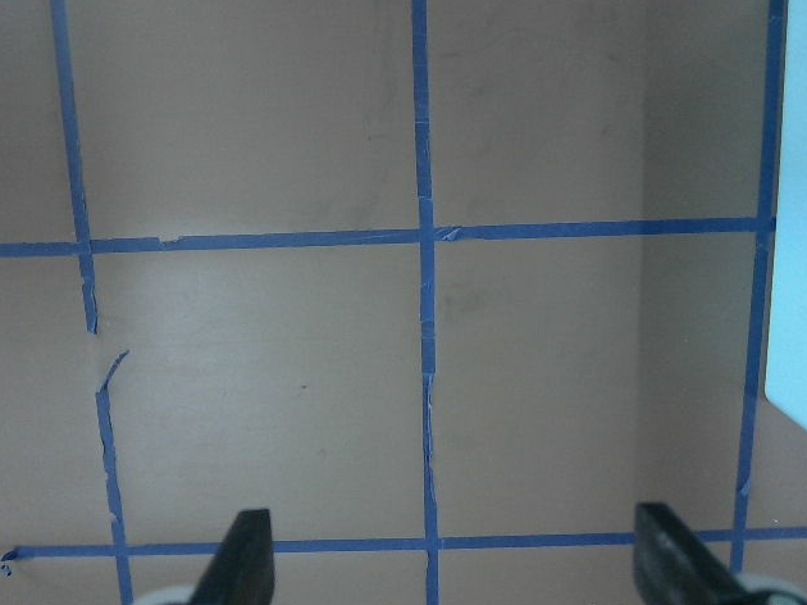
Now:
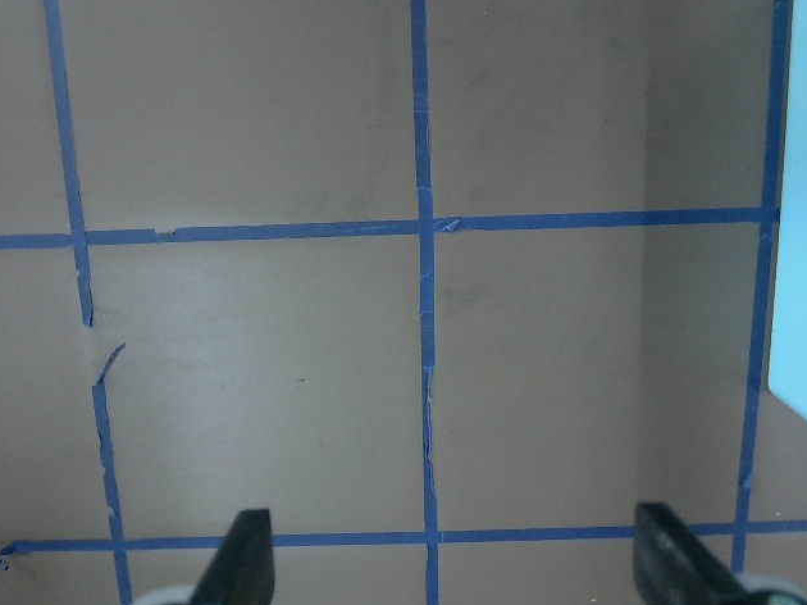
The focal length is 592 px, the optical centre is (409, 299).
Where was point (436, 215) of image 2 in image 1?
[436, 225]
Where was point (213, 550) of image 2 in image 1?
[214, 553]
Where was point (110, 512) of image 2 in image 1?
[113, 517]
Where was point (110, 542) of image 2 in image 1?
[112, 548]
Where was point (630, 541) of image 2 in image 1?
[630, 547]
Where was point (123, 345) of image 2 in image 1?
[127, 352]
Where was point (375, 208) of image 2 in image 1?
[377, 217]
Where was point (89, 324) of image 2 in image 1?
[93, 332]
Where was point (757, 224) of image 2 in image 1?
[753, 234]
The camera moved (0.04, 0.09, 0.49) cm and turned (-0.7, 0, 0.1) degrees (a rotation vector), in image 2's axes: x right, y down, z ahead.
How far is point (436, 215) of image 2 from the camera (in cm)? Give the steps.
In image 1: (436, 225)
Lens distortion: small
With the camera's turn undone = (436, 225) rotated by (0.7, 0, -0.1) degrees = (436, 218)
Shift in y = 218 − 215 = 3 px, too small to triangulate
Estimated depth ≈ 41.4 cm
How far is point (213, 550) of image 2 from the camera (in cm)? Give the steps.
In image 1: (214, 553)
Lens distortion: small
With the camera's turn undone = (214, 553) rotated by (0.7, 0, -0.1) degrees = (215, 545)
Shift in y = 545 − 550 = -5 px, too small to triangulate
Estimated depth ≈ 46.7 cm
